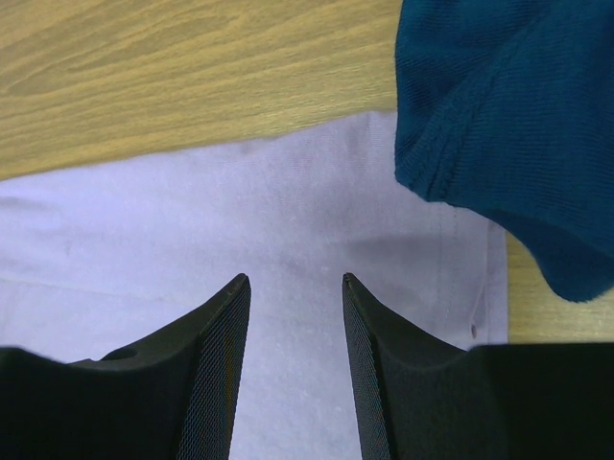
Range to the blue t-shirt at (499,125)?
6.6 cm
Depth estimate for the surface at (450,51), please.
8.1 cm
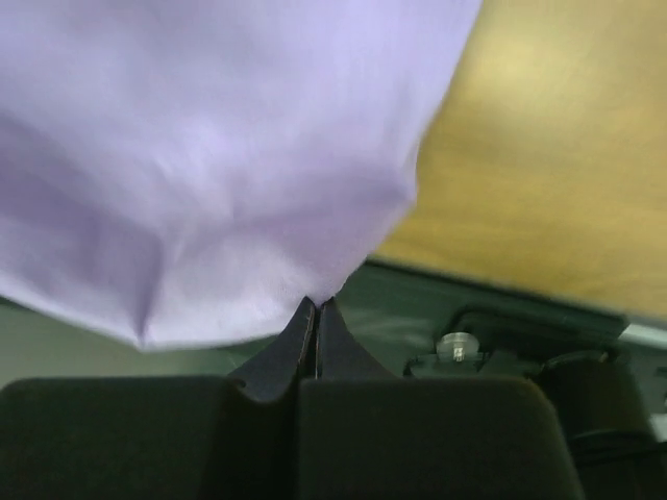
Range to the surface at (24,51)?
17.0 cm
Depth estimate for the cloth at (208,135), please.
18.6 cm
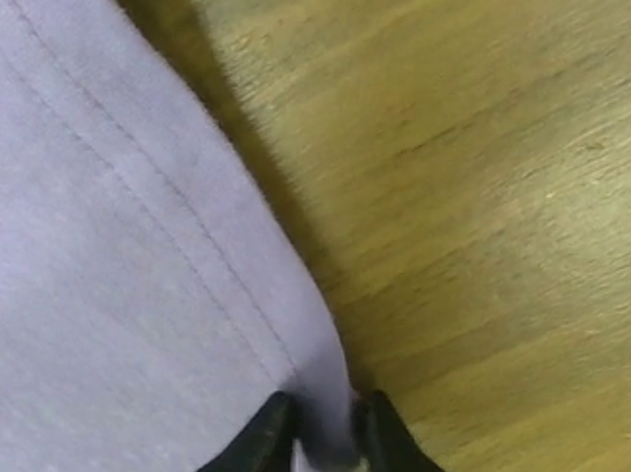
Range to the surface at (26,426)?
15.8 cm
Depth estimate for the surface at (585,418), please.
14.4 cm
